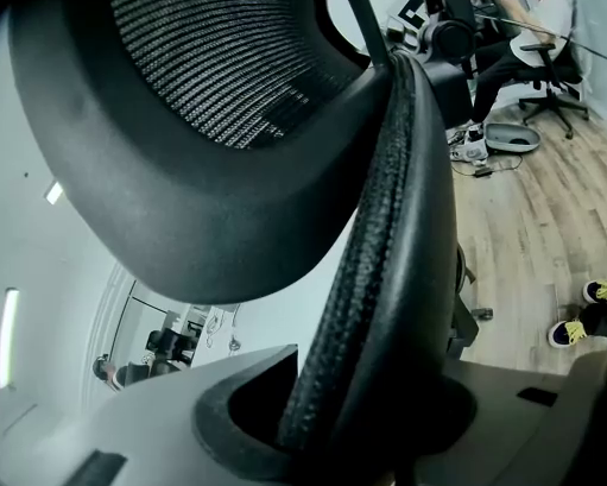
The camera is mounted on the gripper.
(1) Say whether the surface at x=472, y=131 sits closer to the lens than the surface at x=251, y=327 does. Return a boolean.
Solution: False
(2) what is the distance from camera to the surface at x=478, y=149 minus the distance to the surface at x=270, y=327
Use cm.
Solution: 32.3 centimetres.
(3) From where this photo was taken, how far away is the surface at x=481, y=309 (cm)?
Solution: 57.6 centimetres.
(4) Calculate the distance from the surface at x=327, y=264 to the surface at x=270, y=327. Use cm.
Solution: 28.4 centimetres.
(5) How far does the camera sit from the surface at x=327, y=264 (cm)?
Solution: 51.8 centimetres.
(6) I'd like the distance from the camera to the surface at x=244, y=311. Use cm.
Solution: 76.7 centimetres.
(7) I need the actual distance from the surface at x=478, y=149 to the surface at x=472, y=131, not the on-screen one. Use cm.
Solution: 23.3 centimetres.
